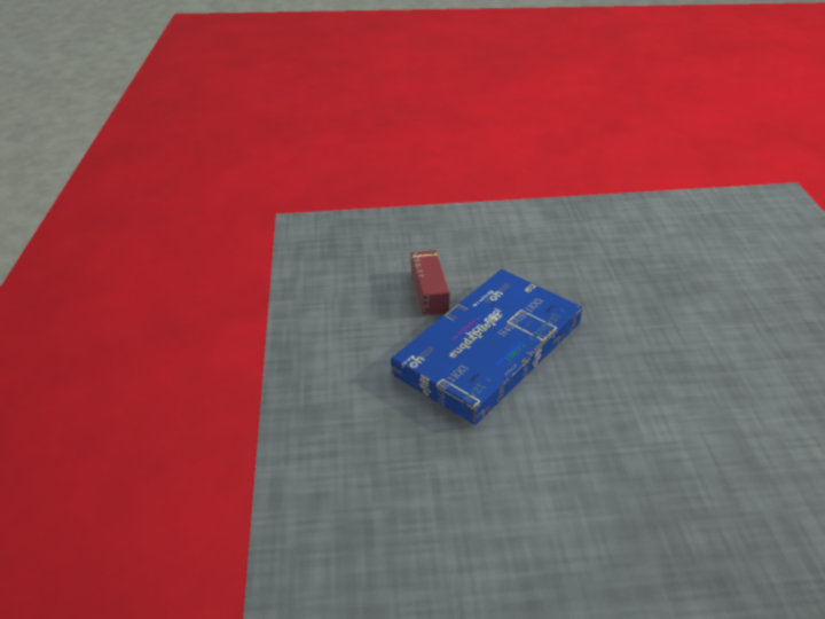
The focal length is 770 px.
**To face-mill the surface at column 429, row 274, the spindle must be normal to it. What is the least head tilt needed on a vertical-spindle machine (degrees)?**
Approx. 0°

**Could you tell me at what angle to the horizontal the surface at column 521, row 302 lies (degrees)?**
Approx. 0°

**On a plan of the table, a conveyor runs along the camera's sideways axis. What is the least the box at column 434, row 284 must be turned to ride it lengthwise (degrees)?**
Approx. 81°

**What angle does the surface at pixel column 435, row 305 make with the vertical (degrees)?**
Approx. 0°

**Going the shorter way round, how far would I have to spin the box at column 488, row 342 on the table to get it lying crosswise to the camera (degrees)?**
Approx. 50°

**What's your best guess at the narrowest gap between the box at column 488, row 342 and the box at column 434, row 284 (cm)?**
Approx. 0.9 centimetres

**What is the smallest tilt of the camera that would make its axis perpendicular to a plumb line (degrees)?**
Approx. 40°

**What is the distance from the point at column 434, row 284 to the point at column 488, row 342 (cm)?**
Approx. 6.4 centimetres

